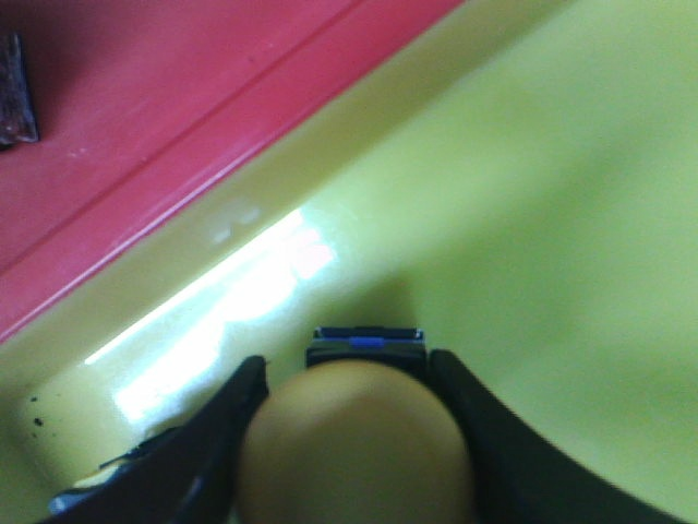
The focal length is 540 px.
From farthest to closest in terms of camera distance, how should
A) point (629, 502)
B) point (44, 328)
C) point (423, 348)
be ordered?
point (44, 328) > point (423, 348) > point (629, 502)

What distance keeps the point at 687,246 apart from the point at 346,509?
125 mm

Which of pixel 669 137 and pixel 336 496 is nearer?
pixel 336 496

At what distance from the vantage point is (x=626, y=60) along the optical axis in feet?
0.492

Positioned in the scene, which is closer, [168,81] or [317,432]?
[317,432]

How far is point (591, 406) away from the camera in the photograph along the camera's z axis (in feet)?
0.510

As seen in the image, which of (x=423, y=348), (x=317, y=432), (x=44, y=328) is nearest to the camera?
(x=317, y=432)

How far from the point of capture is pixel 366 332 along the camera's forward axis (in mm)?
126

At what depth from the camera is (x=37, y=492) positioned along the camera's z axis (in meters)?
0.164

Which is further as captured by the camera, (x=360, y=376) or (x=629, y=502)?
(x=360, y=376)

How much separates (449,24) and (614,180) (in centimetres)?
6.4

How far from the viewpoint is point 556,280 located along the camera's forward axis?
0.507 ft

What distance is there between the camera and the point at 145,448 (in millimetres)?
147

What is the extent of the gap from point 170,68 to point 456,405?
0.126m

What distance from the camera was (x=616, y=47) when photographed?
0.492 ft

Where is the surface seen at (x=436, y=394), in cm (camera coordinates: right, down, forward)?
(1.7, 2.7, 10.2)

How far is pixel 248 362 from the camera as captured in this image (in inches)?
4.22

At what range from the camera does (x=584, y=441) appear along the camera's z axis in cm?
15.6

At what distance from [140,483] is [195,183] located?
0.076 meters

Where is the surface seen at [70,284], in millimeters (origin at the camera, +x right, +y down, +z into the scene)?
(-68, 9, 133)

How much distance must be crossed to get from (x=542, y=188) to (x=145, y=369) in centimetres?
12.9

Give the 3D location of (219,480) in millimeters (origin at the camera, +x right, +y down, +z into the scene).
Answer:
(-17, 31, 74)

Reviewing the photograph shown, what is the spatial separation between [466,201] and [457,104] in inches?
1.09
